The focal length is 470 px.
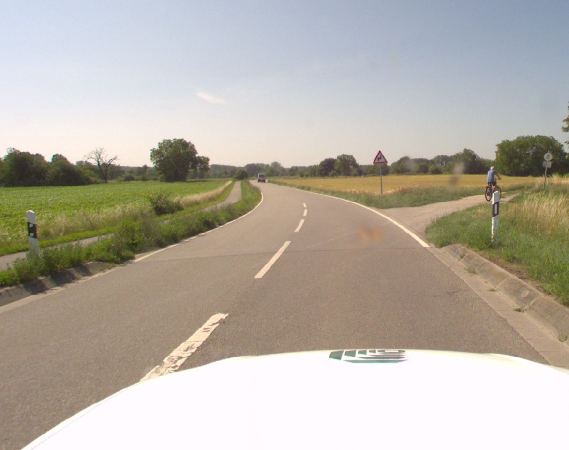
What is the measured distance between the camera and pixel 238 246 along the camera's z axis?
11.3 m

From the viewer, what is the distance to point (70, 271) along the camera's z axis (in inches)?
365

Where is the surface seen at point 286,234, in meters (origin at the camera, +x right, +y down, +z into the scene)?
(0.13, 0.23, 12.95)

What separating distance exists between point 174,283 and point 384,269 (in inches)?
128

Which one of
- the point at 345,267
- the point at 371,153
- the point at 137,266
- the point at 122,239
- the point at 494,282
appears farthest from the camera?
the point at 371,153

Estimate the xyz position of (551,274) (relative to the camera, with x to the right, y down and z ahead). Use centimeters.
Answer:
(333, 63, 550)

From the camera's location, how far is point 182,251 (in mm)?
11627

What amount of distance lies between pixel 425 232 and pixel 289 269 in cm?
486

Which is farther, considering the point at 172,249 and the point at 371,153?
the point at 371,153

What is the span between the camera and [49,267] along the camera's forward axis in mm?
8740

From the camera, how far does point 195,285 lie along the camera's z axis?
292 inches

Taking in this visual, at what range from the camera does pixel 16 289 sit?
7.94 meters

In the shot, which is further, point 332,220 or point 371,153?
point 371,153

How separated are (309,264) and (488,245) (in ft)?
10.4

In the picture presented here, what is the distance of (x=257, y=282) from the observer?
7207mm

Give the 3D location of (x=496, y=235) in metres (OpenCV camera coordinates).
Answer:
(4.45, 0.24, 9.31)

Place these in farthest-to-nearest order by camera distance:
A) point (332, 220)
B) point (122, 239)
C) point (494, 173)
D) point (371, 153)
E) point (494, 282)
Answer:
1. point (371, 153)
2. point (494, 173)
3. point (332, 220)
4. point (122, 239)
5. point (494, 282)

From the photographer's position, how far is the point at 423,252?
8.77m

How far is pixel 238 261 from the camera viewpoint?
9.22 m

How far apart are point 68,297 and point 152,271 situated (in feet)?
5.96

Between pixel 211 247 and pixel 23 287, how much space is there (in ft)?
14.0

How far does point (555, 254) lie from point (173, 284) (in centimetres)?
577

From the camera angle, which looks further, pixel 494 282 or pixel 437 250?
pixel 437 250
